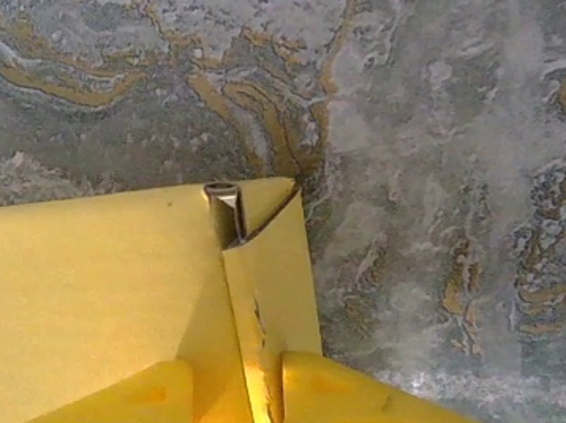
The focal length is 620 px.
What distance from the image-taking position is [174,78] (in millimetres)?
112

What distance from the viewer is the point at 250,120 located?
111mm

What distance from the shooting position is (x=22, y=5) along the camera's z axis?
115 millimetres

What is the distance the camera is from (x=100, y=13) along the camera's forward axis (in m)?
0.111

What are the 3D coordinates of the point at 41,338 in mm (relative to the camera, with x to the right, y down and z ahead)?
(-40, 21, 102)

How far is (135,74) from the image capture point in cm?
11.4

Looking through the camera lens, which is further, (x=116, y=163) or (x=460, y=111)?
(x=116, y=163)

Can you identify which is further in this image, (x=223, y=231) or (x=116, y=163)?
(x=116, y=163)

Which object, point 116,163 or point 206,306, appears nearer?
point 206,306

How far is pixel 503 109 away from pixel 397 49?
1.9 cm

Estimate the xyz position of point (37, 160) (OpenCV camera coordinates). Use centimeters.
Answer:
(-5.2, -1.1, 12.6)

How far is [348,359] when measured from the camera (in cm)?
12.2

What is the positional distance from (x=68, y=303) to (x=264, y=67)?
0.170 ft

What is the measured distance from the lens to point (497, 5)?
0.094m

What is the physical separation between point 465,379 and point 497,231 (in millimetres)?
29

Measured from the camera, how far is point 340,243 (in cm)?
11.4

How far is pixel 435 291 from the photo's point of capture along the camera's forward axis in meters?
0.113

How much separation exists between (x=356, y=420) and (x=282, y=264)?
0.029 meters

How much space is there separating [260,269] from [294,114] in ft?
0.104

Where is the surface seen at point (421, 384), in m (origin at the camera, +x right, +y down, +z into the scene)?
(0.025, 0.032, 0.120)
